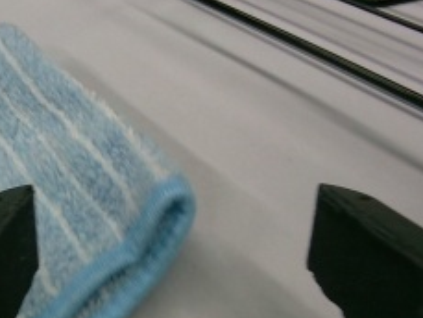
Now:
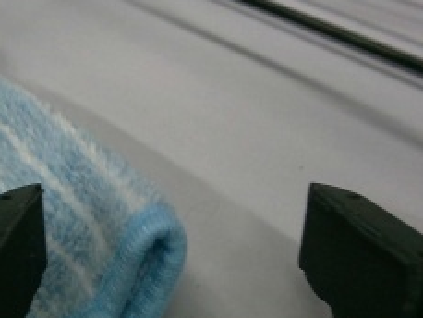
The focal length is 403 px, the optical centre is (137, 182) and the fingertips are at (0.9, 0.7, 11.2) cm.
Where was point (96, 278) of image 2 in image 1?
[125, 228]
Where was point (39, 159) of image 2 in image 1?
[86, 136]
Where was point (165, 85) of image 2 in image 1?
[187, 90]
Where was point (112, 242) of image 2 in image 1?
[140, 203]
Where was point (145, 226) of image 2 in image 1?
[166, 191]
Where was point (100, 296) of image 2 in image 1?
[128, 242]
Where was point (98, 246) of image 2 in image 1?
[129, 206]
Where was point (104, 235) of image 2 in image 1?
[134, 198]
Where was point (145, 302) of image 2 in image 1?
[160, 249]
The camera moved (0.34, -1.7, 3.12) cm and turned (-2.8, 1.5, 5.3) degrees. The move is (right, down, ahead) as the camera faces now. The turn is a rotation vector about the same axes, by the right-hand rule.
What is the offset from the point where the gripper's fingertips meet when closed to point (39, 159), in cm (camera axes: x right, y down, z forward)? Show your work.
Match in image 1: (86, 136)
Lens distortion: small
With the camera's turn undone = (86, 136) rotated by (2.8, -1.5, -5.3) degrees = (70, 121)
Parallax in y = 121 − 159 = -38 px
Pixels from centre = 121 − 182 = -61 px
Depth = (focal length × move down − pixels from centre × move ahead) ÷ parallax = (403 × (-1.7) − (-61) × 3.12) ÷ (-38) = (-685.1 − (-190.32)) ÷ (-38) = -494.78 ÷ (-38) = 13.0 cm
Right of the camera = (x − centre x) × depth ÷ focal length = (39 − 137) × 13.0 ÷ 403 = -3.2 cm
Down from the camera = (y − centre y) × depth ÷ focal length = (159 − 182) × 13.0 ÷ 403 = -0.7 cm
From the fingertips = (right, down, depth) − fingertips = (-3.2, -0.7, 13.0) − (0.9, 0.7, 11.2) = (-4.1, -1.4, 1.8) cm
Is that point where the fingertips would close? no
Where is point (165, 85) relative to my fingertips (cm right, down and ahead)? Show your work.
Match in image 1: (187, 90)
Lens distortion: small
With the camera's turn undone = (187, 90) rotated by (2.8, -1.5, -5.3) degrees = (167, 66)
Parallax in y = 66 − 85 = -19 px
Pixels from centre = 66 − 182 = -116 px
Depth = (focal length × move down − pixels from centre × move ahead) ÷ parallax = (403 × (-1.7) − (-116) × 3.12) ÷ (-19) = (-685.1 − (-361.92)) ÷ (-19) = -323.18 ÷ (-19) = 17.0 cm
Right of the camera = (x − centre x) × depth ÷ focal length = (165 − 137) × 17.0 ÷ 403 = 1.2 cm
Down from the camera = (y − centre y) × depth ÷ focal length = (85 − 182) × 17.0 ÷ 403 = -4.1 cm
From the fingertips = (right, down, depth) − fingertips = (1.2, -4.1, 17.0) − (0.9, 0.7, 11.2) = (0.3, -4.8, 5.8) cm
Is that point where the fingertips would close? no
